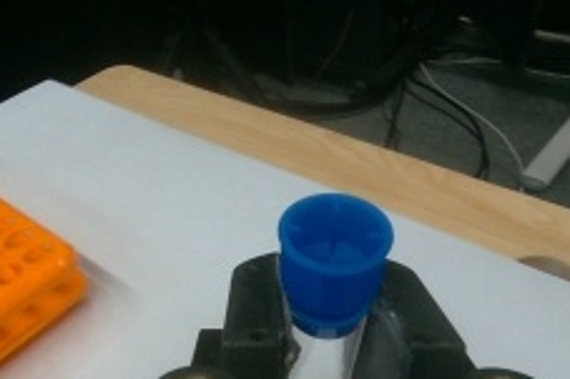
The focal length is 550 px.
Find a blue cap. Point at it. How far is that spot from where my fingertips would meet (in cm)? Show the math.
Where the fingertips would meet: pixel (308, 305), depth ~ 11.2 cm
Blue cap: pixel (335, 229), depth ~ 7.6 cm
Forward = object depth - fingertip depth = 7.6 - 11.2 = -3.6 cm
Right of the fingertips ~ 0.1 cm
Down from the fingertips ~ -1.3 cm
Distance = sqrt(forward**2 + right**2 + down**2) = sqrt((-3.6)**2 + 0.1**2 + (-1.3)**2) = 3.8 cm
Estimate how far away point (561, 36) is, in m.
1.915
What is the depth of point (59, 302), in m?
0.346
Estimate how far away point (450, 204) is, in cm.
43.8
